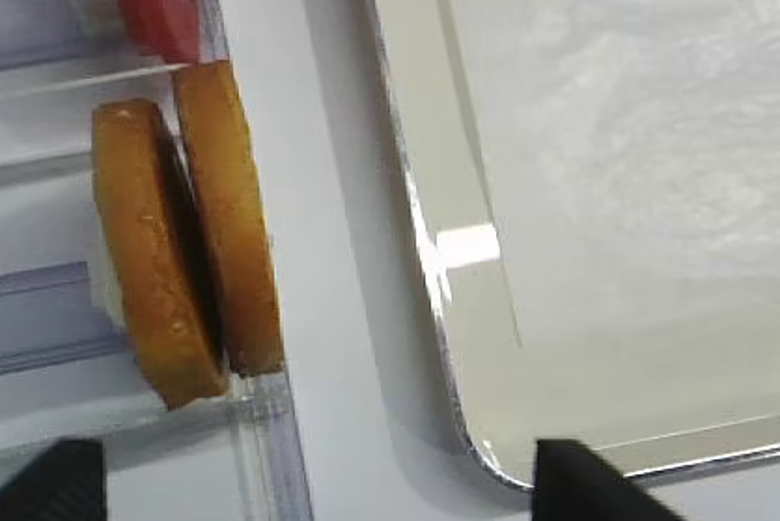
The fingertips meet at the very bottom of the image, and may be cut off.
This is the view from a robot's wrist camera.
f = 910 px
State the distance between the gripper fingertips and the tray at (719, 363). Report lengths in metres. A rough figure will do. Answer in a sentence.
The distance from the fingertips to the tray at (719, 363) is 0.26 m.
